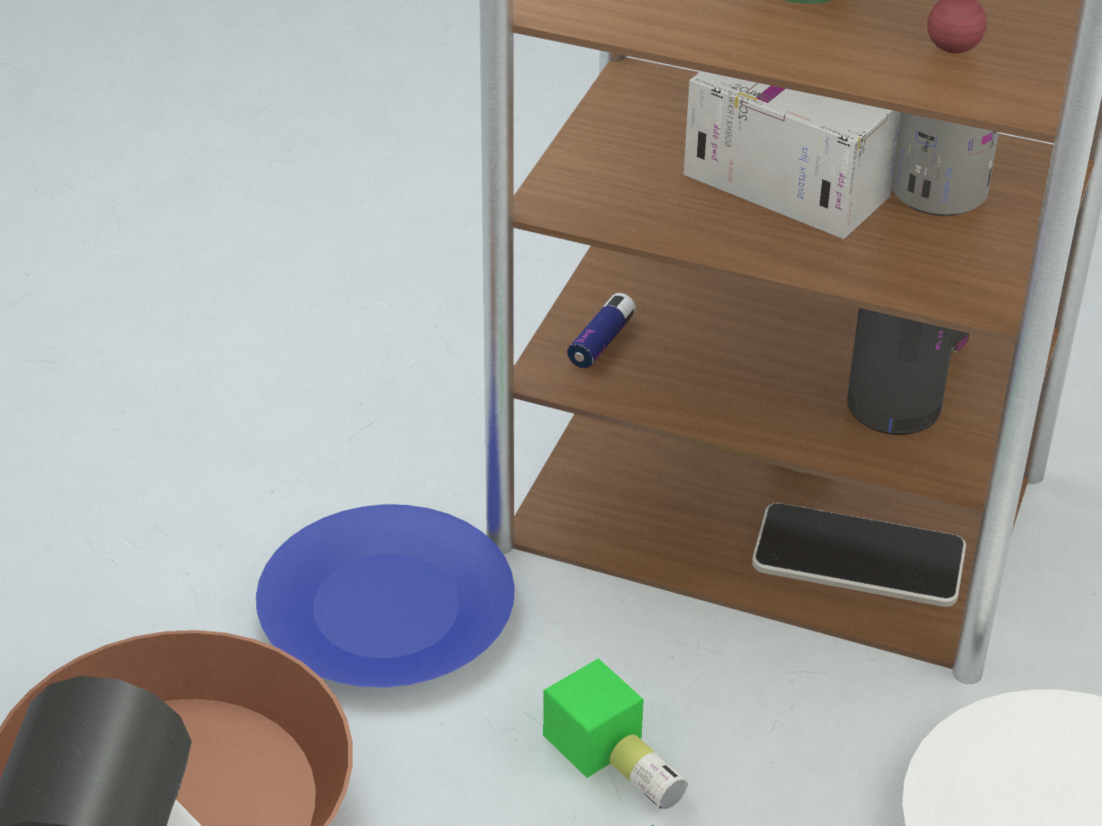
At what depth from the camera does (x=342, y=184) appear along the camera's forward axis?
1.98 metres

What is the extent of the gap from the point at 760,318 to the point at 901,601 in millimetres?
233

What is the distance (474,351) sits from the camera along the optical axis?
5.872 ft

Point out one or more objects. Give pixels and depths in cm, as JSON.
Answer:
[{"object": "plate", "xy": [386, 595], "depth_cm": 156.2}, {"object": "battery", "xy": [601, 330], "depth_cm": 153.2}]

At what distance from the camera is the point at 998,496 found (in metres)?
1.39

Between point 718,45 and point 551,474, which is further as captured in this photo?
point 551,474

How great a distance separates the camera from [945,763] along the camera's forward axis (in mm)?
1430

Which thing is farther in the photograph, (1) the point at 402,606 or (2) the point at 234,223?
(2) the point at 234,223

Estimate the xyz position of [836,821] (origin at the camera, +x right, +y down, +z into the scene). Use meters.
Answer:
(0.189, 0.272, 1.410)

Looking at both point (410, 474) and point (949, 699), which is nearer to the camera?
point (949, 699)

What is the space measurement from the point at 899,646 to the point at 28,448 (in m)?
0.70

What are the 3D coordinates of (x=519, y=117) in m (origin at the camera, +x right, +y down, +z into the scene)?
(-0.031, -0.289, 2.073)

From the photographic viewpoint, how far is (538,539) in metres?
1.61

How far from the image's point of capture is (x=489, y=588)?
1556 mm

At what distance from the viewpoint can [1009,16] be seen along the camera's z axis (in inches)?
52.48

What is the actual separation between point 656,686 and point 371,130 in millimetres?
763

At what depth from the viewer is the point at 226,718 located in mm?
1469

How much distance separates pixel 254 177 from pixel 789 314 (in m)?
0.63
